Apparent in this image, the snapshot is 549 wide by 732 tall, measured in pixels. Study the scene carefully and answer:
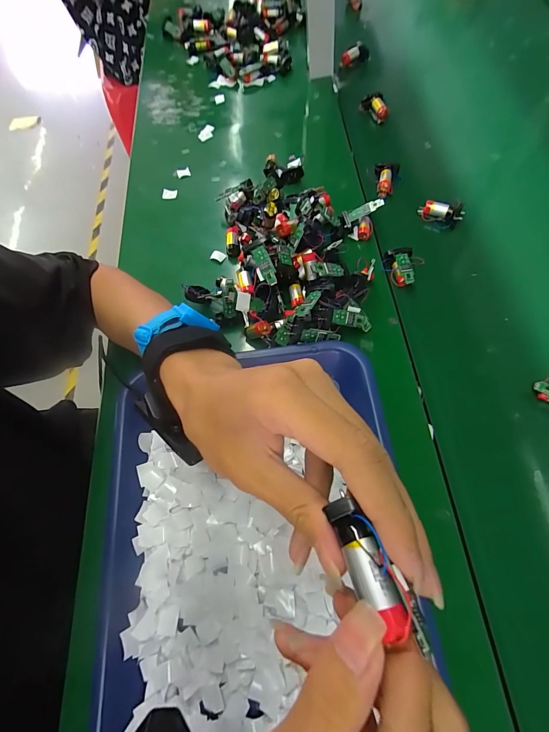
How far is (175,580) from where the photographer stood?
0.286 m

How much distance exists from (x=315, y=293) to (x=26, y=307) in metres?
0.251

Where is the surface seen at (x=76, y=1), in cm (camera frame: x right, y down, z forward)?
(-58.7, -107.9, 101.0)

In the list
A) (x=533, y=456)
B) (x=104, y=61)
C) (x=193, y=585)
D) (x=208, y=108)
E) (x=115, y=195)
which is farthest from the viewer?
(x=115, y=195)

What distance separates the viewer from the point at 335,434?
0.126 metres

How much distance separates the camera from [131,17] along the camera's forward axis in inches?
37.80

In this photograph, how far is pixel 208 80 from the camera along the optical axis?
615 millimetres

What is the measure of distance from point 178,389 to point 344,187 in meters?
0.432

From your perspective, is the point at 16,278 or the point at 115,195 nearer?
the point at 16,278

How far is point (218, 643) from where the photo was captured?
0.903ft

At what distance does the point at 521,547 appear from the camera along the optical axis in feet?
0.984

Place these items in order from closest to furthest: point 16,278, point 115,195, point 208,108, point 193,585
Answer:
1. point 16,278
2. point 193,585
3. point 208,108
4. point 115,195

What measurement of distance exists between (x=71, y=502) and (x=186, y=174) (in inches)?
18.34

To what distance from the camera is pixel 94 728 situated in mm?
233

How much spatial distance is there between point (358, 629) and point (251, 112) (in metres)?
0.721

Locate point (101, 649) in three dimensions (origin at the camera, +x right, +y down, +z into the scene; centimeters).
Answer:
(-13.1, 21.5, 25.8)

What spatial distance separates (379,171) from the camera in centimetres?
47.9

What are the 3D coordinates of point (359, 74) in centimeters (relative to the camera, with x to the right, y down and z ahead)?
(15.3, -52.5, 61.6)

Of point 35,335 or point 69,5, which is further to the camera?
point 69,5

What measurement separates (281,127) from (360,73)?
207 millimetres

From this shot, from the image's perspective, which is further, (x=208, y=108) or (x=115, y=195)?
(x=115, y=195)

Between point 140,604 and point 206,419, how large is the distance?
21.7cm

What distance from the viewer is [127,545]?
0.295 m
